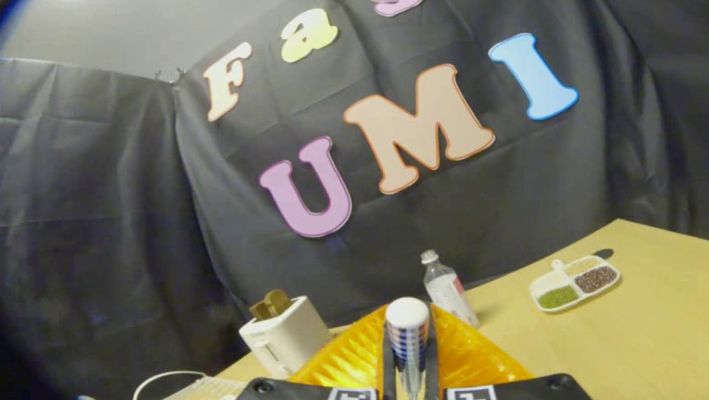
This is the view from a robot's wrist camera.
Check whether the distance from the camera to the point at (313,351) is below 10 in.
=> No
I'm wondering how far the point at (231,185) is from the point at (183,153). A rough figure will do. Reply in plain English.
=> The actual distance between the point at (183,153) and the point at (231,185) is close to 14 in.
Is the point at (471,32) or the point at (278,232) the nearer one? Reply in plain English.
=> Of the point at (278,232) and the point at (471,32), the one nearer the lens is the point at (471,32).
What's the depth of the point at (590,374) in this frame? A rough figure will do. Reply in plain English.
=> Seen from the camera, the point at (590,374) lies at a depth of 8 in.
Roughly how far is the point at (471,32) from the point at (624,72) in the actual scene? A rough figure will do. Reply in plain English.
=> The distance separating the point at (471,32) and the point at (624,72) is roughly 20 in.
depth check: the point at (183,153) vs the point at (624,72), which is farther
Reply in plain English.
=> Looking at the point at (183,153) and the point at (624,72), the one further back is the point at (183,153).
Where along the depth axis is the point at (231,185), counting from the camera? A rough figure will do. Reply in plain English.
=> Looking through the camera, the point at (231,185) is about 43 in away.
